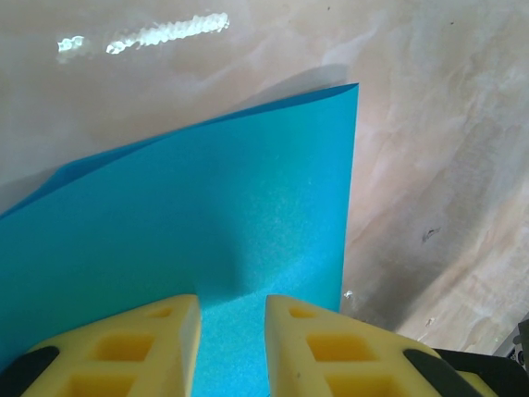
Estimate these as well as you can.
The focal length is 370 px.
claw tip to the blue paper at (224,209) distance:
3 centimetres
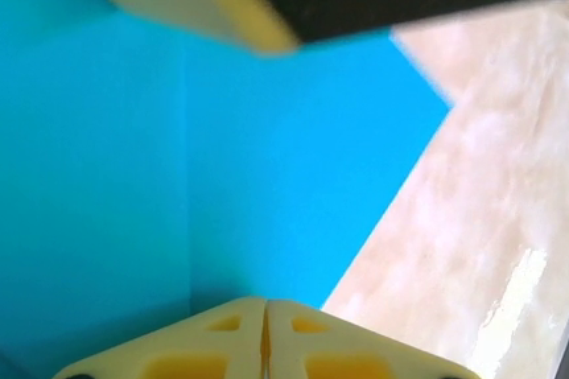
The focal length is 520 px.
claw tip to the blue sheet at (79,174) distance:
4 centimetres
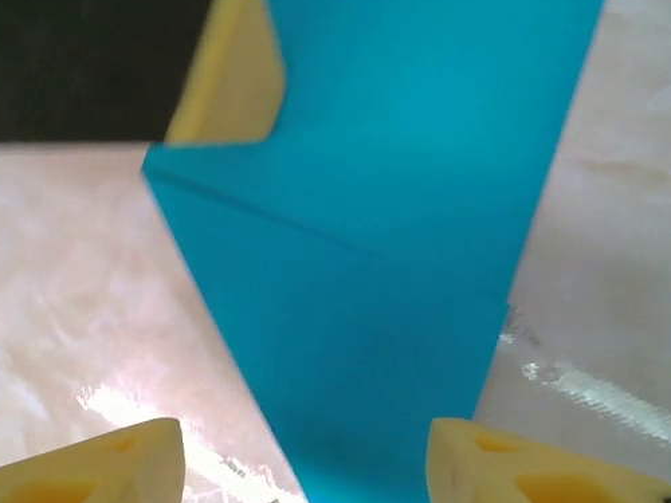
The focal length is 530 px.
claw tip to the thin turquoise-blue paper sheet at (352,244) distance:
6 centimetres
